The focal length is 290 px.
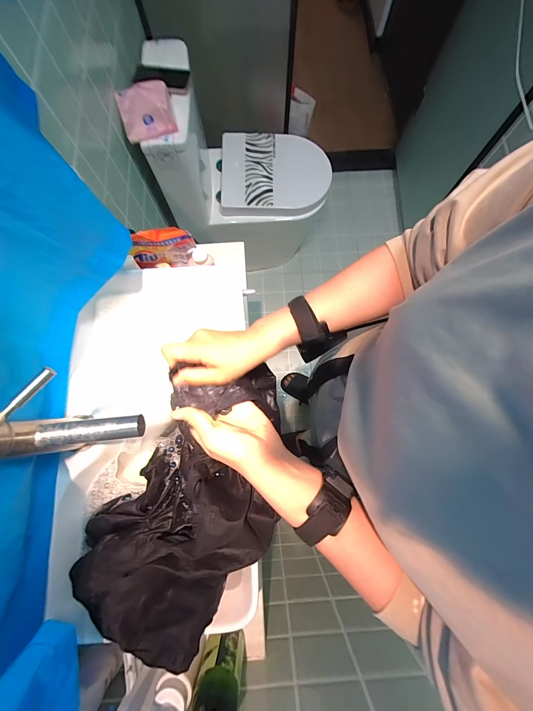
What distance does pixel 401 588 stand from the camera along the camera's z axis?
0.24 meters

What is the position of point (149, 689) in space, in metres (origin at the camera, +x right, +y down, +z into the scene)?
(-0.166, 0.476, 0.408)

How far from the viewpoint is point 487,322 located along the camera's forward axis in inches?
6.97

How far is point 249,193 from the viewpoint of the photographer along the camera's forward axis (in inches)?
42.50

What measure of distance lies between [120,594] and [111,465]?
0.610 ft

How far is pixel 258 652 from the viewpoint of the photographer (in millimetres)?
491

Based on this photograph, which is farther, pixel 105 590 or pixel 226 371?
pixel 105 590

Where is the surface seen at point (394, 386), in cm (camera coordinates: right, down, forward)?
(10.1, 2.5, 22.6)

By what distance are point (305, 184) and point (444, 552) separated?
144.6 centimetres

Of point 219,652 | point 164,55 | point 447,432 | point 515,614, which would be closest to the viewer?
point 515,614

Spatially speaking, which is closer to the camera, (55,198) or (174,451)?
(55,198)

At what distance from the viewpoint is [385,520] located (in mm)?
211

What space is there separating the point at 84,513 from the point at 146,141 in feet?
2.92

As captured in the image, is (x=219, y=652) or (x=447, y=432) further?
(x=219, y=652)

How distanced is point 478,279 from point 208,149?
4.257ft

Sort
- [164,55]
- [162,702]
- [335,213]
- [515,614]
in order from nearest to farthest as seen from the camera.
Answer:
1. [515,614]
2. [162,702]
3. [164,55]
4. [335,213]

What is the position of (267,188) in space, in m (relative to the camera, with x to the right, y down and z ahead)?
(0.003, -0.636, 1.093)

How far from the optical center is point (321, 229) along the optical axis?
1546 millimetres

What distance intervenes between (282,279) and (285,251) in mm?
183

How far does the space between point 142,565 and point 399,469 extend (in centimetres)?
36.0

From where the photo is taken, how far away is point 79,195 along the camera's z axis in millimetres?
343

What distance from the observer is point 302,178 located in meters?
1.28

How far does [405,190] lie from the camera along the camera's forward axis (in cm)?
168.5
